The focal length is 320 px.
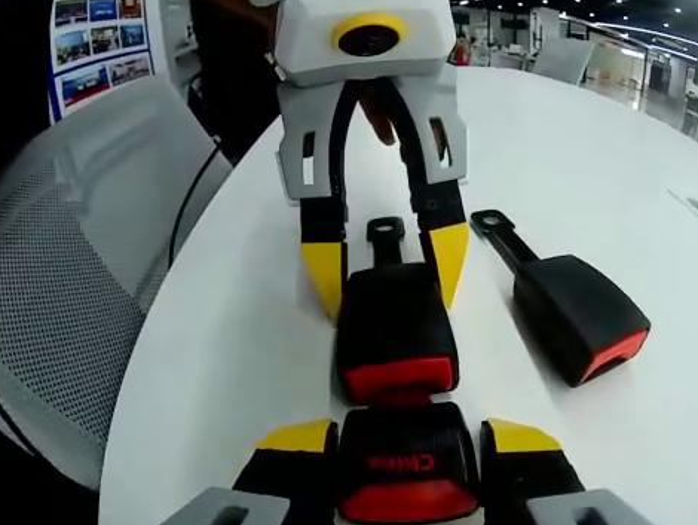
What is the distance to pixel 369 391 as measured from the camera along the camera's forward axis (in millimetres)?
124

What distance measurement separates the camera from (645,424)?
0.09 meters

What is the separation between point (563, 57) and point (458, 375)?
1792 millimetres

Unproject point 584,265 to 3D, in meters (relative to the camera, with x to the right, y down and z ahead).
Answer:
(0.131, -0.001, 0.141)

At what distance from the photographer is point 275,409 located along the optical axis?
0.14 m

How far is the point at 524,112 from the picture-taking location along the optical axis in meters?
0.54

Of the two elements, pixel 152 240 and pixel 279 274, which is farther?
pixel 152 240

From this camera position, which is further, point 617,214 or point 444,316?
point 617,214

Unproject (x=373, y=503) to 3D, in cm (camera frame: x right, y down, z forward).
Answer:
(0.5, 7.9, 8.2)

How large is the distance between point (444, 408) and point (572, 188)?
11.59 inches

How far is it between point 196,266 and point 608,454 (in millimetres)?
316

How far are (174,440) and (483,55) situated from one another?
5582mm

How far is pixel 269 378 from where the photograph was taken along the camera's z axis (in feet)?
0.52

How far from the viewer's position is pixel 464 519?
86 mm

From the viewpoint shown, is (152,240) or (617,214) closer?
(617,214)

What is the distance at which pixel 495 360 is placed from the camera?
0.464 ft

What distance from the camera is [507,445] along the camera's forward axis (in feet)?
0.25

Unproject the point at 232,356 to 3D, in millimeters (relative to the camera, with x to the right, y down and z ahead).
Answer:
(-72, 54, 175)

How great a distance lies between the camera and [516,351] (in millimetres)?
142

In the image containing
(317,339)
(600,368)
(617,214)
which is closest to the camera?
(600,368)

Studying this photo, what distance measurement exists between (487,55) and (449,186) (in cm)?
543.5

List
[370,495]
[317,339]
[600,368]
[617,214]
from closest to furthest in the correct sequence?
[370,495], [600,368], [317,339], [617,214]

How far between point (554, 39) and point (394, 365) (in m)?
2.02
